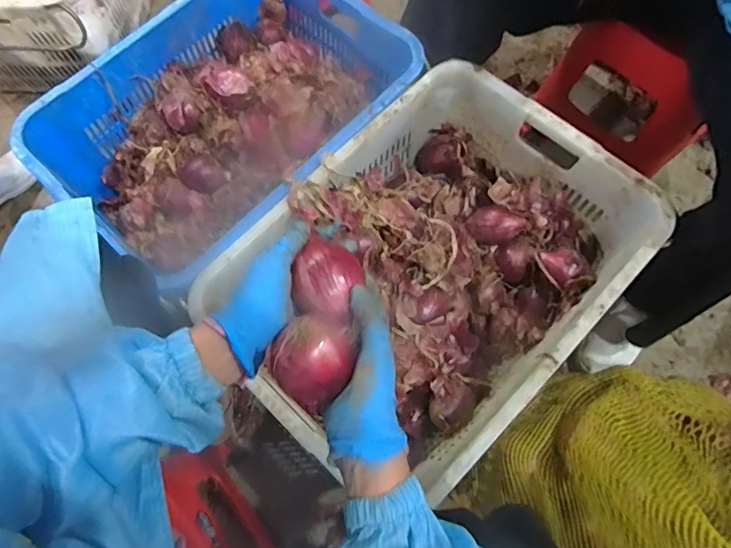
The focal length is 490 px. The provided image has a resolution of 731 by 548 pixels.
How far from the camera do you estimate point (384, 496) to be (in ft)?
1.208

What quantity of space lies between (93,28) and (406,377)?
35.71 inches

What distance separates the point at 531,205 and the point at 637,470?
419mm

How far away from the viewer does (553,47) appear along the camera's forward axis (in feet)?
4.014

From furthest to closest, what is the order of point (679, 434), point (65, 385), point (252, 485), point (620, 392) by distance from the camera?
point (252, 485)
point (620, 392)
point (679, 434)
point (65, 385)

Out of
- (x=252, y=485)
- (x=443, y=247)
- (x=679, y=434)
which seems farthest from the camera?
(x=252, y=485)

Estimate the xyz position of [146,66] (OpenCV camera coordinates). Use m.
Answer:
(-0.412, -0.387, 0.886)

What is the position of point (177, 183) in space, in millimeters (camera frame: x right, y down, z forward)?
(-340, -163, 854)

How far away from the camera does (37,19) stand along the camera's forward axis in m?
0.894

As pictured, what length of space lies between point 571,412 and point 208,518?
1.694 ft

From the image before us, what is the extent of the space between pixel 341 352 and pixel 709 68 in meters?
0.682

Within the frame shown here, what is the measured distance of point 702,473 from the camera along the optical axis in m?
0.567

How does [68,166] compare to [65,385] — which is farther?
[68,166]

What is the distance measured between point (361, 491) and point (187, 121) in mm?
717

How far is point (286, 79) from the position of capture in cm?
88.3

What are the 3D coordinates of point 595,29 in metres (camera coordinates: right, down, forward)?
(0.410, -0.440, 0.929)

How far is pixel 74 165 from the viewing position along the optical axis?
0.869m

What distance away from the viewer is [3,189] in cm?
100.8

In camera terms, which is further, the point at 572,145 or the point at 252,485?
the point at 252,485

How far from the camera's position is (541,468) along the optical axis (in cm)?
68.8

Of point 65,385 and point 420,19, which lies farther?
point 420,19

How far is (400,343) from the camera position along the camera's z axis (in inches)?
28.91

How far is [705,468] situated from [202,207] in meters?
0.796
